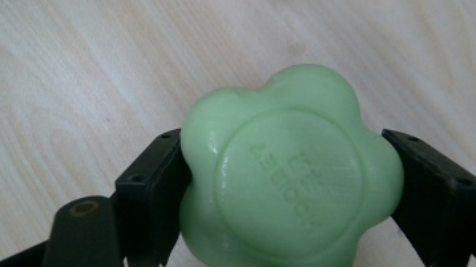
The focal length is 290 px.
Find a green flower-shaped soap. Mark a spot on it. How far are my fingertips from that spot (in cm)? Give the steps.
Where the fingertips would meet: pixel (279, 141), depth: about 11.2 cm
Green flower-shaped soap: pixel (298, 174), depth: about 7.0 cm
Ahead = object depth - fingertip depth = 7.0 - 11.2 = -4.2 cm
Right of the fingertips: about 0.1 cm
Down from the fingertips: about 0.6 cm
Distance = sqrt(ahead^2 + right^2 + down^2) = sqrt((-4.2)^2 + 0.1^2 + 0.6^2) = 4.2 cm
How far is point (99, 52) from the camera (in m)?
0.137
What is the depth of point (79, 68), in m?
0.136
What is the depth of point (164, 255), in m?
0.073
